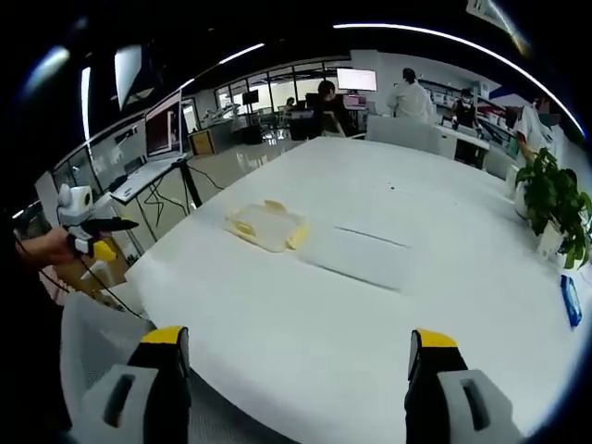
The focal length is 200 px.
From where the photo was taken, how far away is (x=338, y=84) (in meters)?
2.024

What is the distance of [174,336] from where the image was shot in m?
0.080

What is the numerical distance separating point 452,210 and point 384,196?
207mm

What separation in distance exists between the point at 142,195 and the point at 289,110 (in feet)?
11.745

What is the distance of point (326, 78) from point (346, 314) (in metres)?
5.494

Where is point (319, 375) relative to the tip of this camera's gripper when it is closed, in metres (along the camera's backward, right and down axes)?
(-0.059, 0.015, 0.109)

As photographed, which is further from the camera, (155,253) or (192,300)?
(155,253)

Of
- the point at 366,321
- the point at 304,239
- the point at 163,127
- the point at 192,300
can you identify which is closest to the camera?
the point at 366,321

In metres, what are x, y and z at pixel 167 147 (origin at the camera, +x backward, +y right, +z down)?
(-0.535, -0.466, -0.320)

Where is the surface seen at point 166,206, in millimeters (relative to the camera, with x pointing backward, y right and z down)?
(-2404, -1932, -437)

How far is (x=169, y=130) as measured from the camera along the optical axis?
1.629ft

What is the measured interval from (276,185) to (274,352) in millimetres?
477

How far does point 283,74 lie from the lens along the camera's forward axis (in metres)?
3.964

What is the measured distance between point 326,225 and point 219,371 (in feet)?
1.090

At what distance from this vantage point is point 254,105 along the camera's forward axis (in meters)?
4.630

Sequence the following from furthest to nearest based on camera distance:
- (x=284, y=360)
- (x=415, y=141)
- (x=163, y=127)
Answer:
(x=415, y=141) > (x=163, y=127) > (x=284, y=360)

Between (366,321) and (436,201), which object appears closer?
(366,321)

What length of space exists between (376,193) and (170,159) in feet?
2.243

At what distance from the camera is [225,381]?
0.600ft

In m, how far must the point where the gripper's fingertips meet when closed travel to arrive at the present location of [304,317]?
0.137

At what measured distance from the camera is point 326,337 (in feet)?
0.738

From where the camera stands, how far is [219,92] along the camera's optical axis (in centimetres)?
455.1

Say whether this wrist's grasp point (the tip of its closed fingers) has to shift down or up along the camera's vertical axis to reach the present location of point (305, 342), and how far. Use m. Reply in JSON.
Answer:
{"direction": "down", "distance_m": 0.081}

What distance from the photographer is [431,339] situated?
74mm

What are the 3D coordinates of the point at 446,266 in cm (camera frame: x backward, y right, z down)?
(-27.6, 27.3, 5.6)

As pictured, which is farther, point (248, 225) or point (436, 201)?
point (436, 201)

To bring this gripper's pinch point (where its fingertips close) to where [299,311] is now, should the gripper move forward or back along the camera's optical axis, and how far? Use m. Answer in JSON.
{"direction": "forward", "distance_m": 0.133}
